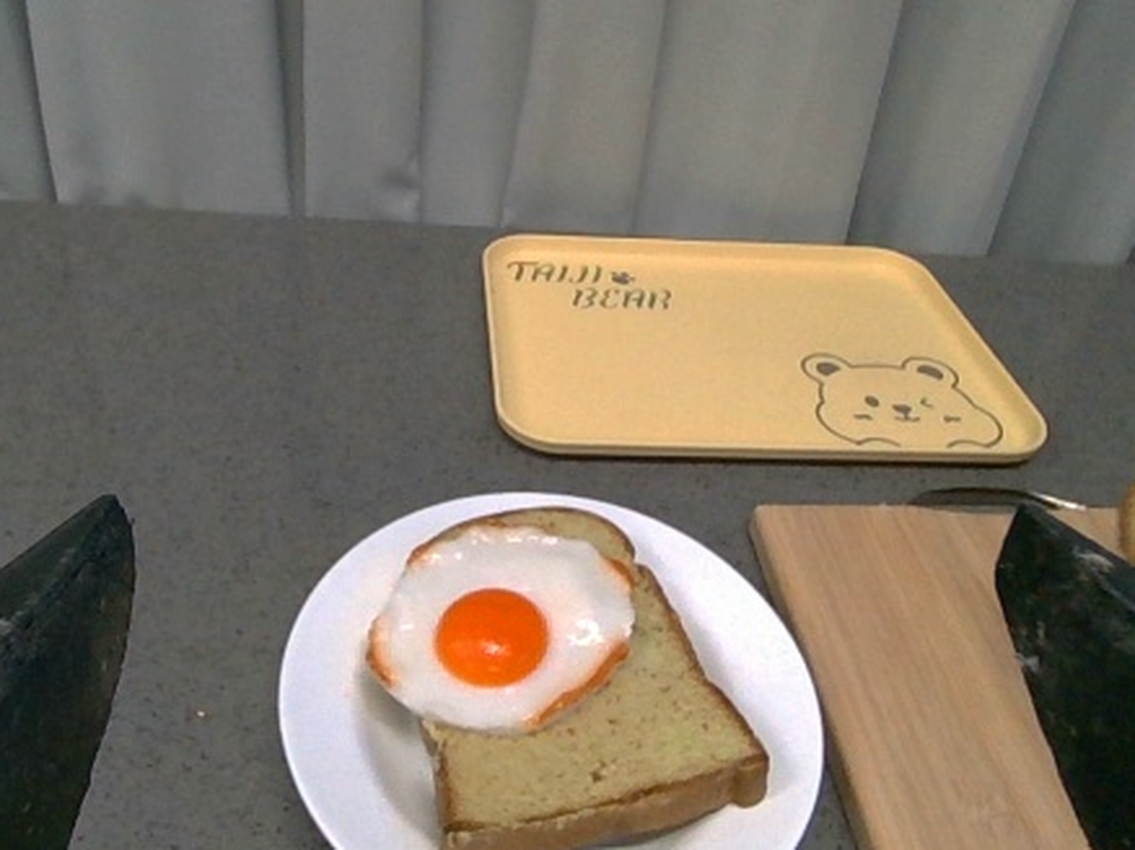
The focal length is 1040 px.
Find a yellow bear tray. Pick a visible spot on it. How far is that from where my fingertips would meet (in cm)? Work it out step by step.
Where the fingertips would meet: at (568, 535), depth ≈ 10.2 cm
Yellow bear tray: at (638, 345), depth ≈ 63.8 cm
Forward = object depth - fingertip depth = 63.8 - 10.2 = 53.6 cm
Right of the fingertips ≈ 9.8 cm
Down from the fingertips ≈ -1.9 cm
Straight-line distance = sqrt(forward^2 + right^2 + down^2) = sqrt(53.6^2 + 9.8^2 + (-1.9)^2) = 54.5 cm
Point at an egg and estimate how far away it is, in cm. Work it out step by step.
Position in the image: (501, 628)
Edge pixels: (389, 598), (619, 660)
Size in pixels = sqrt((619 - 389)^2 + (660 - 598)^2) = 238 px
Real size ≈ 8.7 cm
Depth = focal length * real size / size in pixels = 1040 * 8.7 / 238 = 38.0 cm
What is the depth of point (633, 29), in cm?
66.2
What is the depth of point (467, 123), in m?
0.716
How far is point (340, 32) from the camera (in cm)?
67.4
